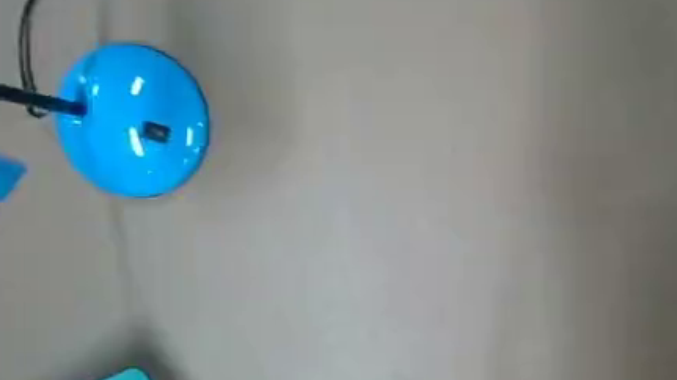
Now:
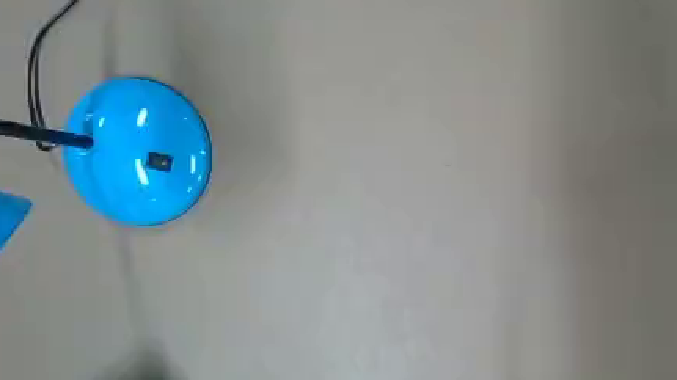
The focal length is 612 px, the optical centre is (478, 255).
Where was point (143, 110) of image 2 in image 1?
[139, 78]
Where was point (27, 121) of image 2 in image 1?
[19, 85]
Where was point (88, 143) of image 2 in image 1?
[82, 111]
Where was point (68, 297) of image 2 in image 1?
[58, 269]
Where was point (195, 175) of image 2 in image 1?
[192, 147]
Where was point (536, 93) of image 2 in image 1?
[544, 74]
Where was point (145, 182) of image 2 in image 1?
[140, 153]
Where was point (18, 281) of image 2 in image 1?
[6, 251]
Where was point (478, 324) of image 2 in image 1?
[477, 308]
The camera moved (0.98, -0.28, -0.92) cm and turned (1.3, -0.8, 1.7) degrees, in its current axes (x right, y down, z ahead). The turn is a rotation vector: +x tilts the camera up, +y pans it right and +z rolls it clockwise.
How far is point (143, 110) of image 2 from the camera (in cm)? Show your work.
In image 1: (139, 78)
Lens distortion: small
Without the rotation = (139, 78) rotated by (-1.3, 0.8, -1.7) degrees = (147, 104)
Parallax in y = 104 − 110 = -6 px, too small to triangulate
Depth by eye ≈ 57.1 cm
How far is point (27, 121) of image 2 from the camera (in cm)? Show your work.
In image 1: (19, 85)
Lens distortion: small
Without the rotation = (19, 85) rotated by (-1.3, 0.8, -1.7) degrees = (30, 115)
Parallax in y = 115 − 121 = -6 px, too small to triangulate
Depth by eye ≈ 58.9 cm
